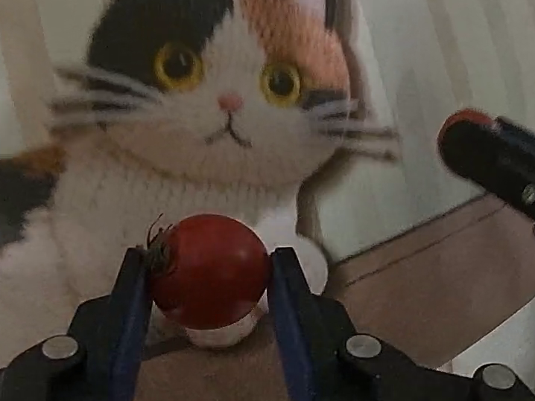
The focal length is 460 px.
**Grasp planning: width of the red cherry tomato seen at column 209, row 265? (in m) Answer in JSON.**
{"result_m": 0.029}

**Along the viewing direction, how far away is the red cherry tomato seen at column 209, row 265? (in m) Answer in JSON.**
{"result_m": 0.102}

